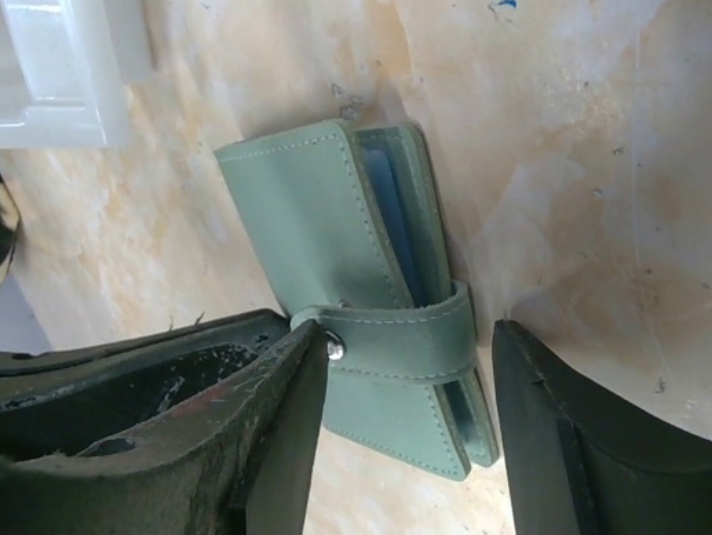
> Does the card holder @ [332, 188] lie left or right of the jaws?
Left.
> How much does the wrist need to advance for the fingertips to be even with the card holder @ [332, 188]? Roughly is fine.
3 cm.
